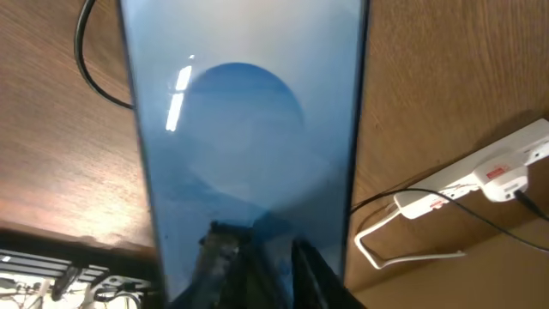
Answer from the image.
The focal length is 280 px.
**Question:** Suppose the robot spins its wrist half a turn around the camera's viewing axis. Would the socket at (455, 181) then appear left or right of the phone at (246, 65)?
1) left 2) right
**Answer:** 1

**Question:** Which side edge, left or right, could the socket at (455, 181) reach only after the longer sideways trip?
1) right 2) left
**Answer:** 2

